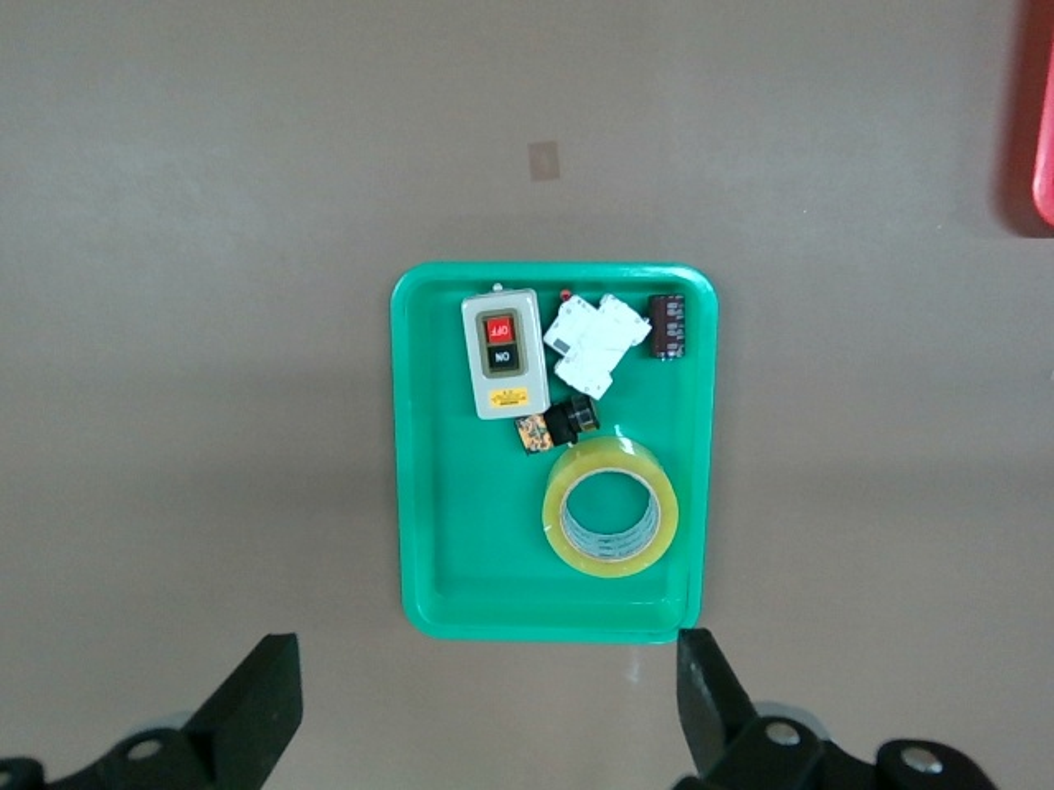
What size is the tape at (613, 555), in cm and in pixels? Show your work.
True size: about 11.7 cm
Endpoints: (610, 436), (610, 576)
Apparent size = 576 - 436 = 140 px
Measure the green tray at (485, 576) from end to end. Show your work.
True size: about 32.8 cm
Endpoints: (550, 638), (554, 263)
Apparent size = sqrt((554 - 550)^2 + (638 - 263)^2) = 375 px
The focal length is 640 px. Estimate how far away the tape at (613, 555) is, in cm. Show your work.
Depth = focal length * true size / apparent size = 640 * 11.7 / 140 = 53.5 cm
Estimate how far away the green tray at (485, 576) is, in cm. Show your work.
Depth = focal length * true size / apparent size = 640 * 32.8 / 375 = 56.0 cm
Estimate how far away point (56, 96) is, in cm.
52.1
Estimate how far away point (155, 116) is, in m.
0.520
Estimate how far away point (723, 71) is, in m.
0.496
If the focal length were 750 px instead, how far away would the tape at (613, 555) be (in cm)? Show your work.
Depth = focal length * true size / apparent size = 750 * 11.7 / 140 = 62.7 cm
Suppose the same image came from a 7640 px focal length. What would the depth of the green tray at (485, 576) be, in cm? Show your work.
Depth = focal length * true size / apparent size = 7640 * 32.8 / 375 = 668.2 cm
